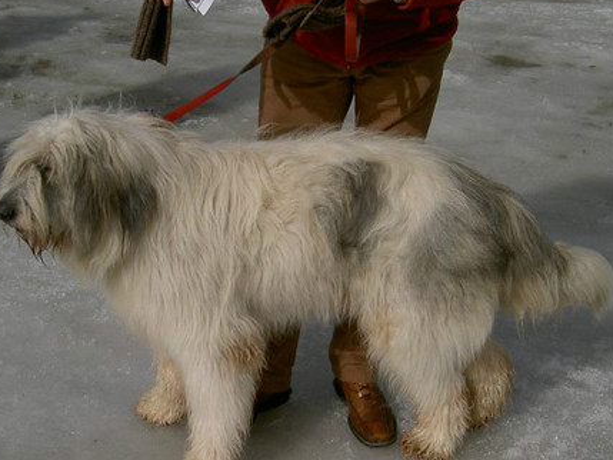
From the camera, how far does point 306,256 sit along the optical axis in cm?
251

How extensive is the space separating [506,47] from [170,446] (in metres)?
4.86

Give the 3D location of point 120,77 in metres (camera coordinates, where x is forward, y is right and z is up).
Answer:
(6.09, -1.20, 0.98)

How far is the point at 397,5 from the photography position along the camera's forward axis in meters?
2.55

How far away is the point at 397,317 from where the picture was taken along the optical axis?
2.63m

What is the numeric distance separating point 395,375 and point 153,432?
797 mm

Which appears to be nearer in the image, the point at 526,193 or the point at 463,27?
the point at 526,193

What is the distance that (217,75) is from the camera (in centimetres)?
625

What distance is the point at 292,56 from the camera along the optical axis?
9.56 ft

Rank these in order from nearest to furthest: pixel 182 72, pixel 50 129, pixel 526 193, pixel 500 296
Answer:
pixel 50 129 < pixel 500 296 < pixel 526 193 < pixel 182 72

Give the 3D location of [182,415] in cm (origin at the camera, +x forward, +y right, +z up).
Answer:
(299, -40, -59)

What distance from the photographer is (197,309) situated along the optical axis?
2499 millimetres

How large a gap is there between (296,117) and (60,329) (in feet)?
4.09

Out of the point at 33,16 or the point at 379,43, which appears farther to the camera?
the point at 33,16

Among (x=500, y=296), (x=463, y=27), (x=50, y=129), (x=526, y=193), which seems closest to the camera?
(x=50, y=129)

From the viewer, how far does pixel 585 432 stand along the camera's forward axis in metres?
3.06

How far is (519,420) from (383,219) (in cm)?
99

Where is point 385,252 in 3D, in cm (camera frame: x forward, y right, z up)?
(257, 21, -6)

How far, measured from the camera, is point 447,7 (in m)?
2.81

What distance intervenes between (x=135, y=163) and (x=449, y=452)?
1307 mm

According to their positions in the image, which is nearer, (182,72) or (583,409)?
(583,409)

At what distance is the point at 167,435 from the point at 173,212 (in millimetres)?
843

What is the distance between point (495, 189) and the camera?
109 inches
